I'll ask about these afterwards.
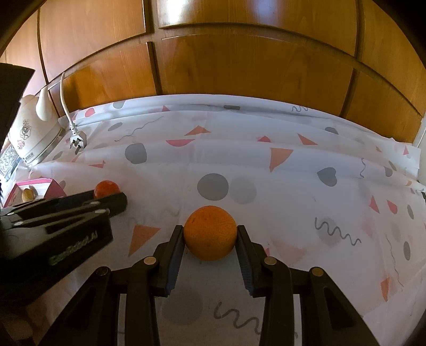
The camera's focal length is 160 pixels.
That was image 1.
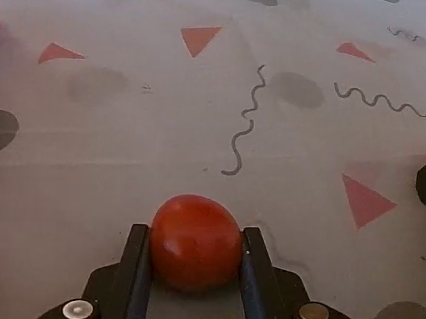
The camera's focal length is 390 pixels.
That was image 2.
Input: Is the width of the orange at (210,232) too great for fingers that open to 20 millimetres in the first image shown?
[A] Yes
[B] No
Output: [A]
